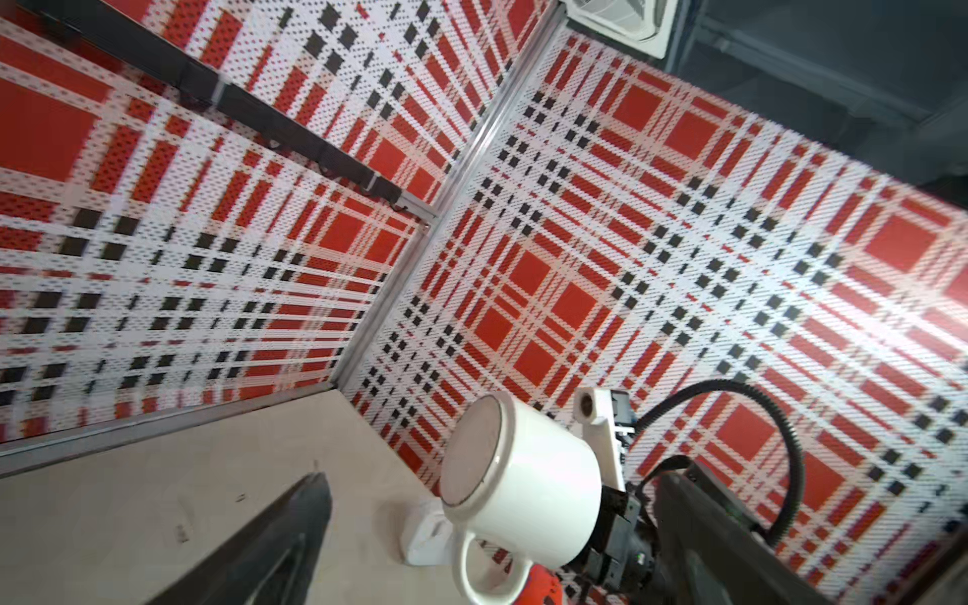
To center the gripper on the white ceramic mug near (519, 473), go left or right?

Right

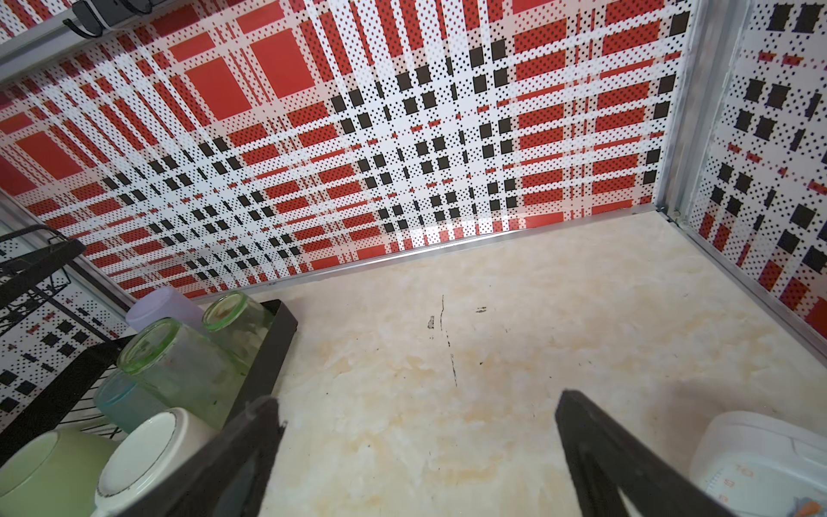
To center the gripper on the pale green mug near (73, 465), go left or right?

Left

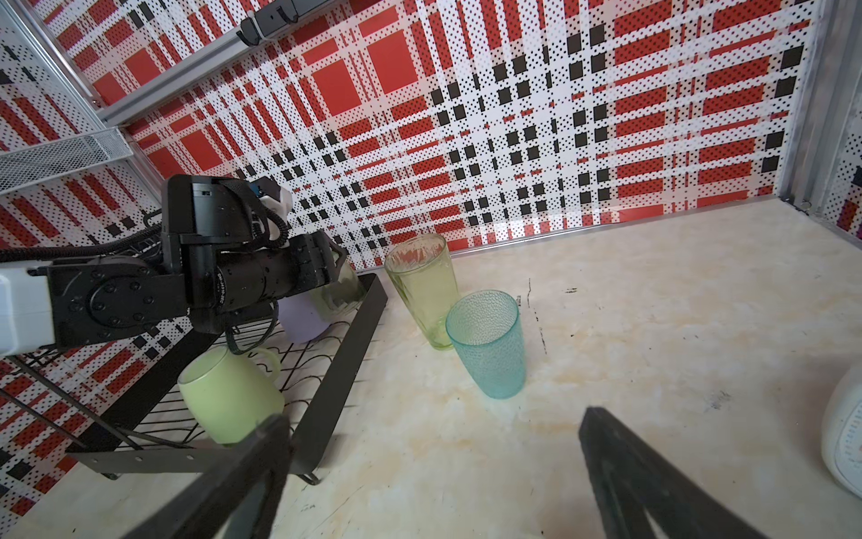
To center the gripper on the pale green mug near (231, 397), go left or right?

Left

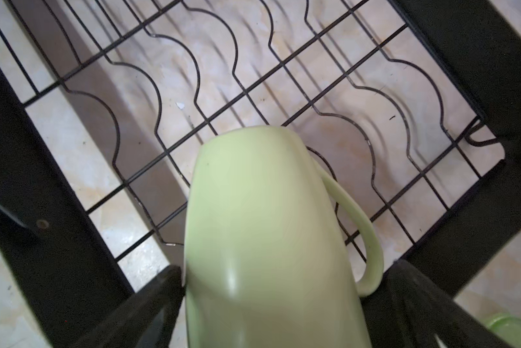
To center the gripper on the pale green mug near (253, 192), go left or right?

Left

